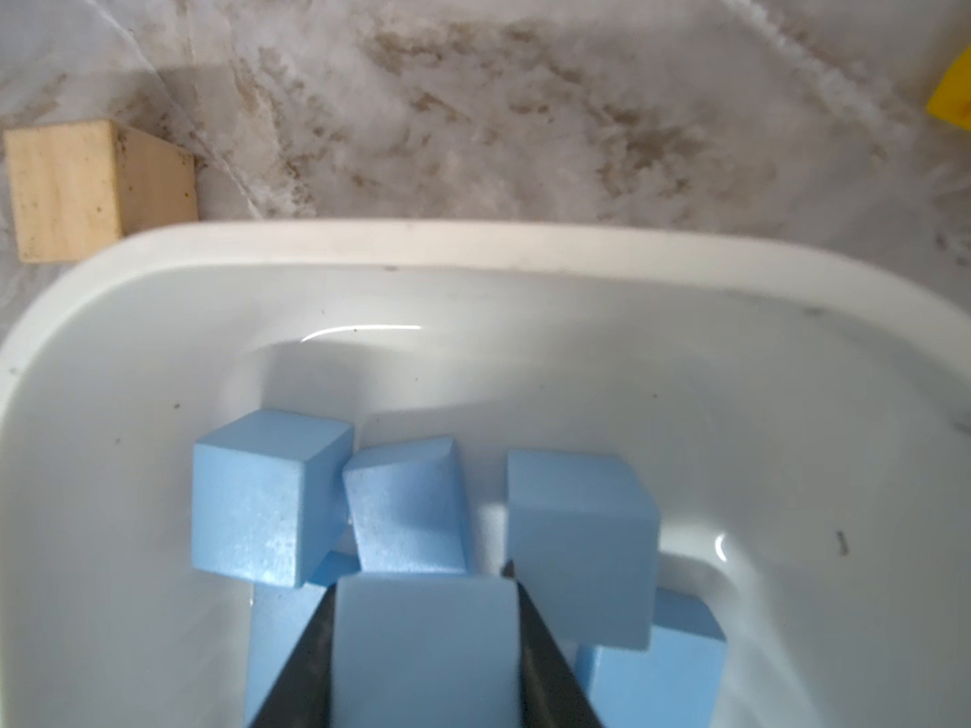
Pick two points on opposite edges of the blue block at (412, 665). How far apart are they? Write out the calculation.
Actual span ≈ 2.9 cm
Endpoints: (331, 665), (518, 665)
Apparent span = 518 − 331 = 187 px
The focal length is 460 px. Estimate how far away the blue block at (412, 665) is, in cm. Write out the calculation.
Depth = focal length × actual span / apparent span = 460 × 2.9 / 187 = 7.1 cm
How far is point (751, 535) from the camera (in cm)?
11.1
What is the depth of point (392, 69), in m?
0.12
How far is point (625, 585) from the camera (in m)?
0.09
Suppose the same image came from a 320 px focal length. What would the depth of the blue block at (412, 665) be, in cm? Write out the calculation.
Depth = focal length × actual span / apparent span = 320 × 2.9 / 187 = 5.0 cm
